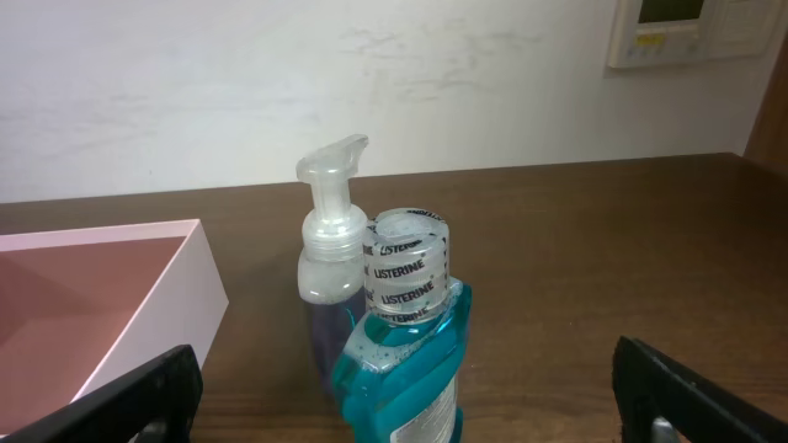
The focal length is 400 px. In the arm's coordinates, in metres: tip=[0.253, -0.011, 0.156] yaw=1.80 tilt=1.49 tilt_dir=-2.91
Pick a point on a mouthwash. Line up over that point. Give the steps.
Mouthwash: at (406, 357)
Going straight down, the gripper lands: below the image
Offset right in the image ≈ 0.004 m
Offset up in the image ≈ 0.037 m
Image right, in the arm's axes = (cos(yaw), sin(yaw)) = (cos(1.80), sin(1.80)) = (-0.227, 0.974)
Image up, in the arm's axes = (-sin(yaw), cos(yaw)) = (-0.974, -0.227)
Move = offset right × image right + offset up × image up = 0.004 × (-0.227, 0.974) + 0.037 × (-0.974, -0.227) = (-0.037, -0.005) m
Target = tip + move = (0.253, -0.011) + (-0.037, -0.005) = (0.216, -0.016) m
Distance to move = √((-0.037)² + (-0.005)²) = 0.037 m
Already lined up (within 0.02 m)? 0.037 ≥ 0.02, so no
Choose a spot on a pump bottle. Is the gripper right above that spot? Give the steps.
Pump bottle: at (329, 251)
Going straight down, the gripper lands: below the image
Offset right in the image ≈ -0.041 m
Offset up in the image ≈ 0.133 m
Image right, in the arm's axes = (cos(yaw), sin(yaw)) = (cos(1.80), sin(1.80)) = (-0.227, 0.974)
Image up, in the arm's axes = (-sin(yaw), cos(yaw)) = (-0.974, -0.227)
Move = offset right × image right + offset up × image up = -0.041 × (-0.227, 0.974) + 0.133 × (-0.974, -0.227) = (-0.120, -0.070) m
Target = tip + move = (0.253, -0.011) + (-0.120, -0.070) = (0.133, -0.081) m
Distance to move = √((-0.120)² + (-0.070)²) = 0.139 m
Lined up (within 0.02 m)? 0.139 ≥ 0.02, so no
